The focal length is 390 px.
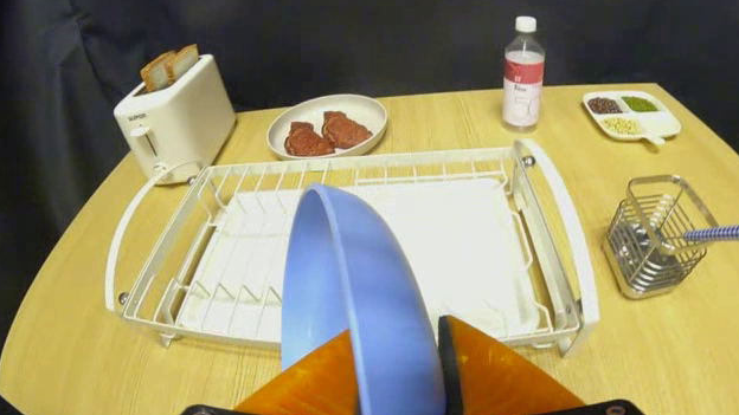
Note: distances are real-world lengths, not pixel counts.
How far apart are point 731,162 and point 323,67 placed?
2.580 feet

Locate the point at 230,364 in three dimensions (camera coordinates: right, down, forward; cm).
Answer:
(-13.0, 16.9, 31.6)

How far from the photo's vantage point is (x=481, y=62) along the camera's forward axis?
2.275 feet

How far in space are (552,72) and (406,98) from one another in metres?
0.317

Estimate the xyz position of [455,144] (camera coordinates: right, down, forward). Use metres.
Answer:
(0.127, -0.106, 0.557)

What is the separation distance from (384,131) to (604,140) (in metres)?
0.343

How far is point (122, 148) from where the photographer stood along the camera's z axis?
2.788 feet

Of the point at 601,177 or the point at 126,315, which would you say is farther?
the point at 601,177

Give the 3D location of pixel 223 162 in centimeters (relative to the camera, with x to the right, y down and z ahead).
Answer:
(-24.1, -7.8, 60.0)

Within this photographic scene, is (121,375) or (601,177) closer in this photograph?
(121,375)

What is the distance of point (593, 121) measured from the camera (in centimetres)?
54.6

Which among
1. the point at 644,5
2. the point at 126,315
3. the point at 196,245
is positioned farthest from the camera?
the point at 644,5

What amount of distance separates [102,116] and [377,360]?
0.993 metres

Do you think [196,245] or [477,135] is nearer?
[196,245]

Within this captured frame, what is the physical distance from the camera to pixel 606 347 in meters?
0.263

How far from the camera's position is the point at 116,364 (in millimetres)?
312

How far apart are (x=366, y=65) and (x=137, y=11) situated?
1.877ft

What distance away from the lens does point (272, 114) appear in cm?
72.1

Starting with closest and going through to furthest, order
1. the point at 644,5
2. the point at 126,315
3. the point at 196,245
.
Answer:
the point at 126,315, the point at 196,245, the point at 644,5

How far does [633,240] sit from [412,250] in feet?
0.719

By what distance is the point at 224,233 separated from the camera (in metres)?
0.457

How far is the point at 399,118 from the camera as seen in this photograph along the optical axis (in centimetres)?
63.8

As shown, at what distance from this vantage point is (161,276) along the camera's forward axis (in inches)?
15.95
